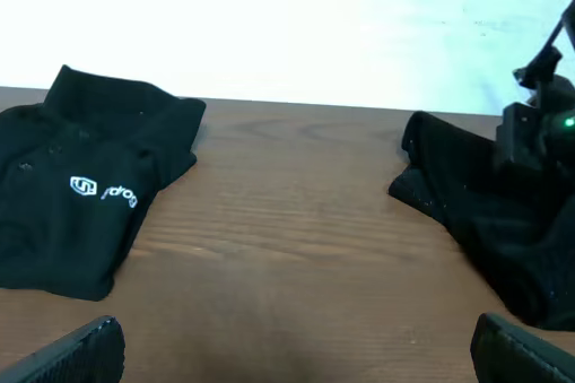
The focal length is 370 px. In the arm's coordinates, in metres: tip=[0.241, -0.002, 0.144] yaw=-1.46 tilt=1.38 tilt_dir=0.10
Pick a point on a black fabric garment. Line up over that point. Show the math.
Black fabric garment: at (45, 180)
Where the gripper would land: below the picture
Offset right in the picture: about -0.210 m
Offset up in the picture: about 0.214 m
Picture right, in the arm's axes = (cos(yaw), sin(yaw)) = (cos(-1.46), sin(-1.46)) = (0.111, -0.994)
Picture up, in the arm's axes = (-sin(yaw), cos(yaw)) = (0.994, 0.111)
Move = offset right * picture right + offset up * picture up = -0.210 * (0.111, -0.994) + 0.214 * (0.994, 0.111) = (0.189, 0.232) m
Target = tip + move = (0.241, -0.002) + (0.189, 0.232) = (0.430, 0.230) m
Length of the move = sqrt(0.189^2 + 0.232^2) = 0.299 m
Lined up before the move (within 0.02 m)? 0.299 >= 0.02, so no
